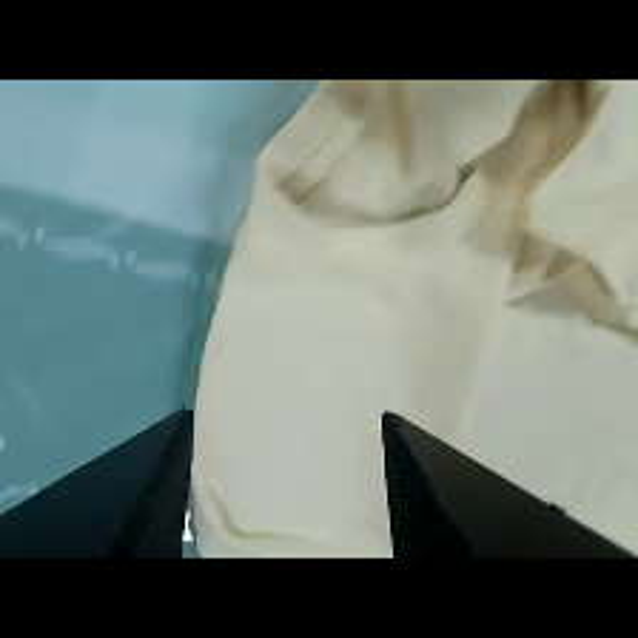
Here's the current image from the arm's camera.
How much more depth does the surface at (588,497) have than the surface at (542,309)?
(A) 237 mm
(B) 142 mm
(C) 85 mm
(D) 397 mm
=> (C)
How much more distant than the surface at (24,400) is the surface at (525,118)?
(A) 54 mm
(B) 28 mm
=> (A)
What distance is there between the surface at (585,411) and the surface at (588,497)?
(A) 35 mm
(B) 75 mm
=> (B)
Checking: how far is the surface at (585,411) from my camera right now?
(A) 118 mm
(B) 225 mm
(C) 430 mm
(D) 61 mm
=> (C)
